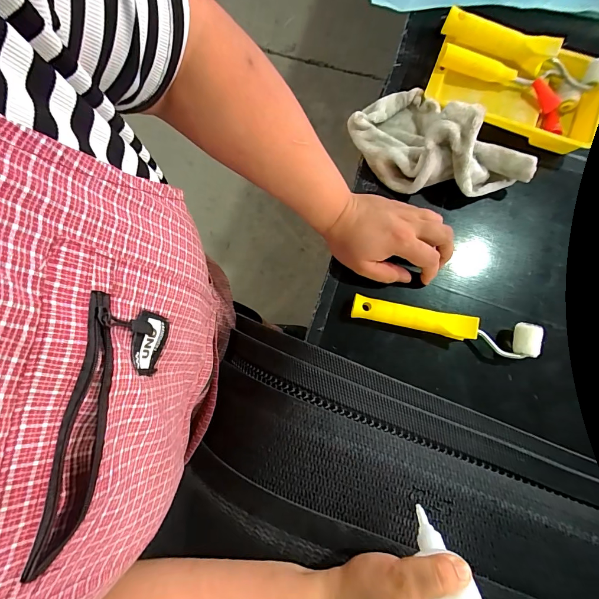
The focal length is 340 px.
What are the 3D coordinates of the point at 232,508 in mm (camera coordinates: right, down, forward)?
(-67, 209, 340)

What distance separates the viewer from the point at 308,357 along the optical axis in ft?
1.234

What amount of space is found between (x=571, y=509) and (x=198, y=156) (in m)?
1.335

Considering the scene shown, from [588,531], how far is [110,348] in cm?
45.6

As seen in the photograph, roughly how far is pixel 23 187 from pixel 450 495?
0.409 metres

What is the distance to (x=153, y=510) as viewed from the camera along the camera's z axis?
0.226 metres

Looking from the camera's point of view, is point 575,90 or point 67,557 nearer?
point 67,557

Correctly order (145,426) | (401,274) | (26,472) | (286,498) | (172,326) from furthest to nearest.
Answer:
(401,274) > (286,498) > (172,326) > (145,426) > (26,472)

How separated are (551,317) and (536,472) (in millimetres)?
170

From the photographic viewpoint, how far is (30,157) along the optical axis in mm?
144

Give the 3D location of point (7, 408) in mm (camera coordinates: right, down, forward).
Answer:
(-124, 46, 145)

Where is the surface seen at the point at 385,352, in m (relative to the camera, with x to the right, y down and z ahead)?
(0.099, 0.061, 0.389)

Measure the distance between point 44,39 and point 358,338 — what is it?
13.52 inches

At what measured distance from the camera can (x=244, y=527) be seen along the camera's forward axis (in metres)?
0.330

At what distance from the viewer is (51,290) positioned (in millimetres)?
150

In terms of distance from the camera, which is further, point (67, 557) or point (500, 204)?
point (500, 204)

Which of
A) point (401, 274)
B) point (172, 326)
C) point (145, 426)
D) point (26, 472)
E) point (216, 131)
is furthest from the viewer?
point (401, 274)

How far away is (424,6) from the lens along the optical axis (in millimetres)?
442

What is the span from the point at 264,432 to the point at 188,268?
0.670 ft

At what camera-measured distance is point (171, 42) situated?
0.230 metres

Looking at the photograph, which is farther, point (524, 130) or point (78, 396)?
point (524, 130)

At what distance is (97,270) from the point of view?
0.170m

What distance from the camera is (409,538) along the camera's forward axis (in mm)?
325
